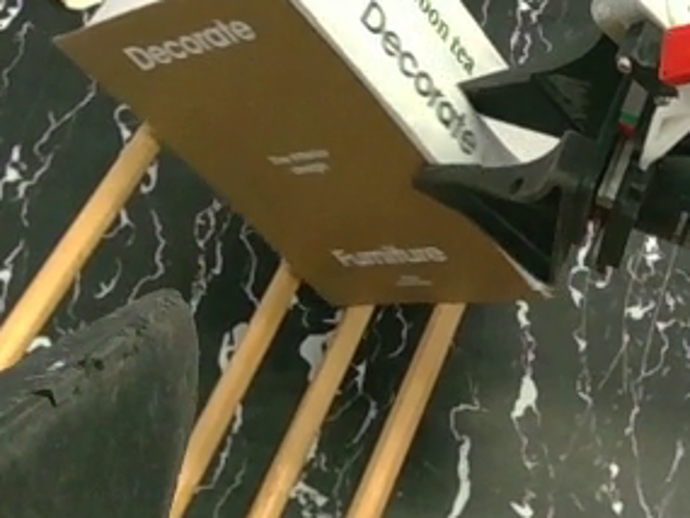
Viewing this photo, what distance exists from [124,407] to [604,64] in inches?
12.76

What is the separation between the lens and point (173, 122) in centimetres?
52.8

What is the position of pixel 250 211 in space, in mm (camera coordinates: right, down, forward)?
(-47, -26, 570)

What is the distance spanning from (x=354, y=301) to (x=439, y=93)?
16.5 centimetres

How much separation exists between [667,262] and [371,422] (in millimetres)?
231

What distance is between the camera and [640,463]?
0.625m

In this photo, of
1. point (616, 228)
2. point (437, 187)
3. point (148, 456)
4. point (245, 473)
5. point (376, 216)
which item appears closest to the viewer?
point (148, 456)

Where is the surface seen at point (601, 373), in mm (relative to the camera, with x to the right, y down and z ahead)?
(163, 73, 652)

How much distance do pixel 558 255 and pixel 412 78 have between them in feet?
0.343

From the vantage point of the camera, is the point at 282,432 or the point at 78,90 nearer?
the point at 282,432

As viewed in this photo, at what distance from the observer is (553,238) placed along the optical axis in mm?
420

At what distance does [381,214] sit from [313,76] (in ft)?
0.301

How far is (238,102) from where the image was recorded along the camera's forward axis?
0.490 meters

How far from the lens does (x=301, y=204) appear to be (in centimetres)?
54.1

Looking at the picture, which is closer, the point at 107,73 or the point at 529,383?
the point at 107,73

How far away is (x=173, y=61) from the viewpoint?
48.6 centimetres

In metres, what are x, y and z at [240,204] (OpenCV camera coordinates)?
(-0.052, -0.029, 0.568)

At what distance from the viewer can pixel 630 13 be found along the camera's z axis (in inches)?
12.62

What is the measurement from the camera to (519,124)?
0.472 metres

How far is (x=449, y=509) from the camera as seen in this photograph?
1.985ft

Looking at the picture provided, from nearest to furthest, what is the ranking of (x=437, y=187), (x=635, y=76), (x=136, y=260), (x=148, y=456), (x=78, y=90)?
(x=148, y=456), (x=635, y=76), (x=437, y=187), (x=136, y=260), (x=78, y=90)

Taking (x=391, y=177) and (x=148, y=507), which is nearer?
(x=148, y=507)

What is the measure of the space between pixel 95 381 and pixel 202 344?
0.529 m
